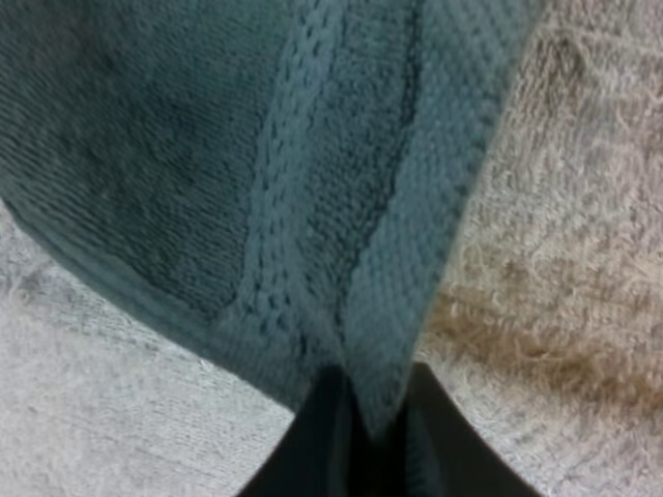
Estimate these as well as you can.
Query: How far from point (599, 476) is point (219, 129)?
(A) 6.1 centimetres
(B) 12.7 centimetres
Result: (B)
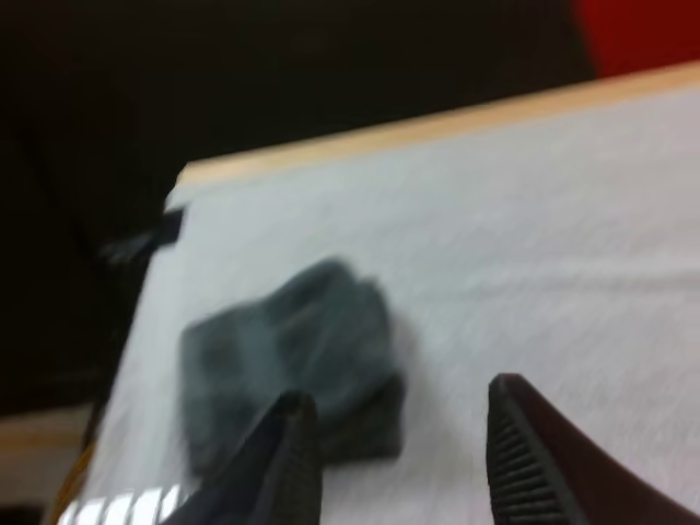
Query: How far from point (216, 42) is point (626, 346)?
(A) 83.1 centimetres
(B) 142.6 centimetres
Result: (A)
